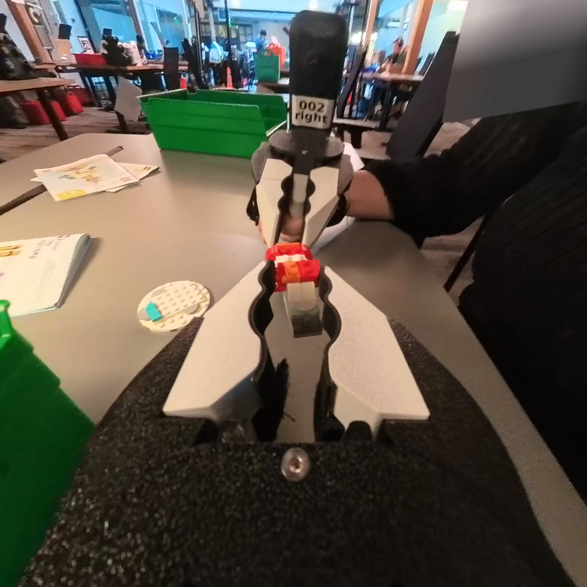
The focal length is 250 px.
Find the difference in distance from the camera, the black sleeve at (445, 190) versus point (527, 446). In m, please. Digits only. 0.170
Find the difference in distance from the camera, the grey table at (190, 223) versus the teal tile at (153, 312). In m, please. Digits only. 0.134
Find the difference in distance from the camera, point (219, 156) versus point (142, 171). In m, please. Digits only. 0.103
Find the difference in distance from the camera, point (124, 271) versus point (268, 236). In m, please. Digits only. 0.093
